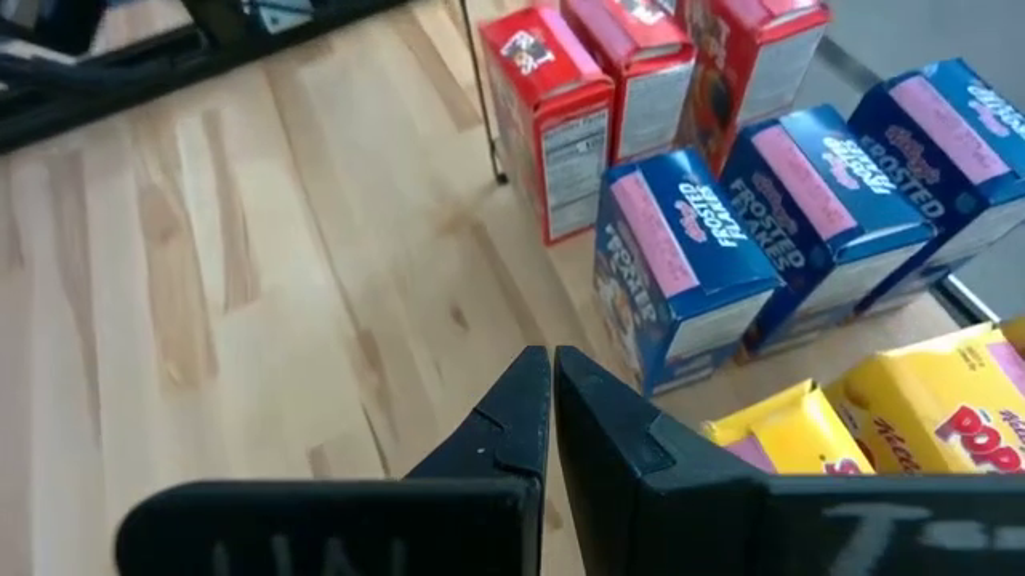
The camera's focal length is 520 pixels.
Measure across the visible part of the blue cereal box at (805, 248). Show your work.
Actual size: about 8.6 cm
Edge pixels: (730, 157), (853, 306)
Size in pixels = sqrt((853 - 730)^2 + (306 - 157)^2) = 193 px
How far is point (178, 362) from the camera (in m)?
0.38
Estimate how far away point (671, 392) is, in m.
0.29
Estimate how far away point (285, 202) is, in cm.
44.0
